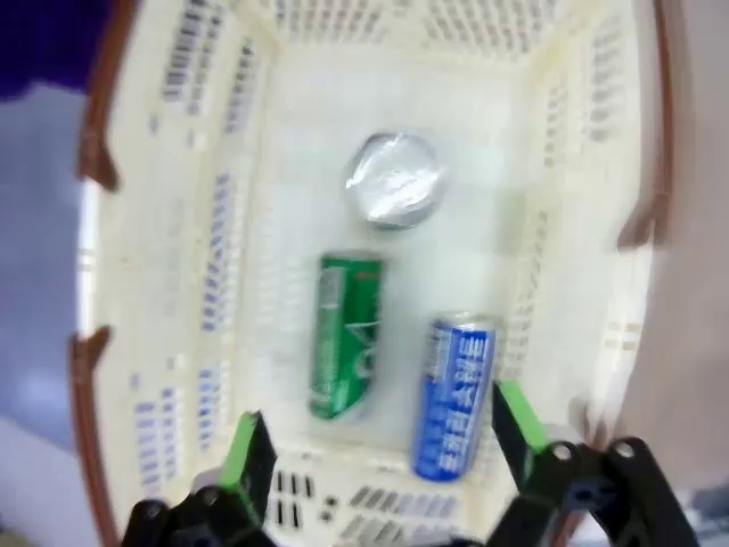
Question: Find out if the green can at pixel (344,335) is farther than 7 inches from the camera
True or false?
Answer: True.

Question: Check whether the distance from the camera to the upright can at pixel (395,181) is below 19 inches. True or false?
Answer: True.

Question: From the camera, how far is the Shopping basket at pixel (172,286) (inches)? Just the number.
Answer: 10

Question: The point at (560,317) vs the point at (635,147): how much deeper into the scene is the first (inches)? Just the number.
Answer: 3

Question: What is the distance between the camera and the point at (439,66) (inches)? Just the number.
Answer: 12

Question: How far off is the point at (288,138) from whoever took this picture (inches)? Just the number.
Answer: 13

